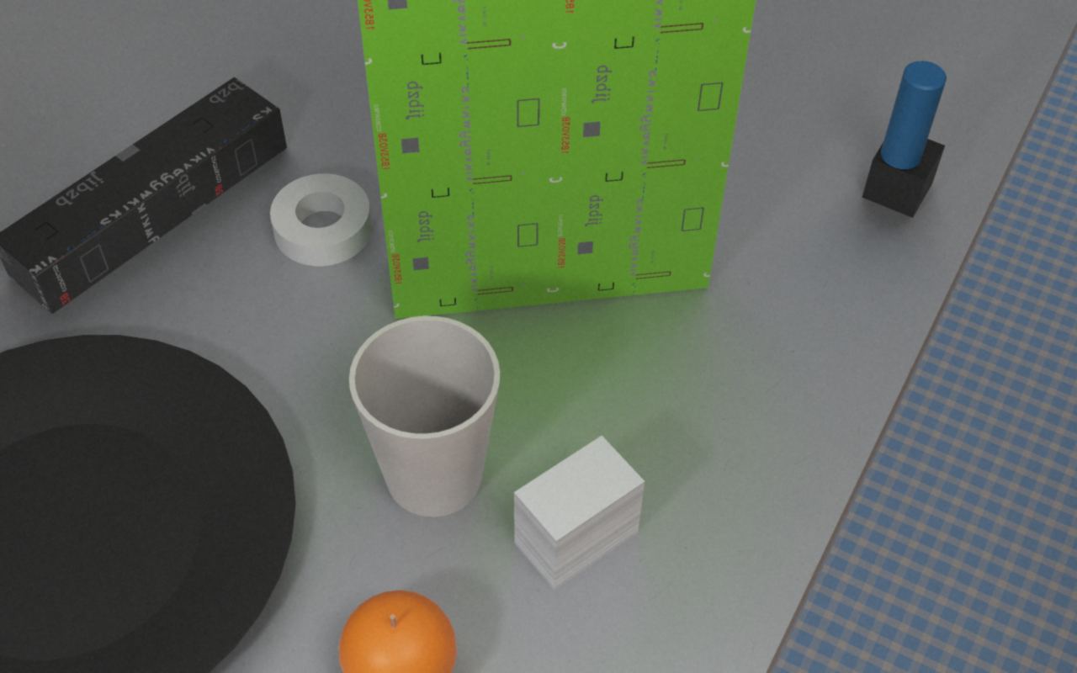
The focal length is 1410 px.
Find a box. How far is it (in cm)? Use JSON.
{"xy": [140, 194], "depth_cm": 90.1}
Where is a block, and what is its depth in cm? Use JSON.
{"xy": [577, 511], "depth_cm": 74.5}
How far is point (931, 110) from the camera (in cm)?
88.1
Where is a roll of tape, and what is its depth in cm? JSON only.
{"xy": [327, 238], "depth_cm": 90.6}
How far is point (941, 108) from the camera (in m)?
1.011
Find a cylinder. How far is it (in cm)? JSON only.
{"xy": [913, 114], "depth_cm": 88.3}
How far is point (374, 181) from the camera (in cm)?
96.3
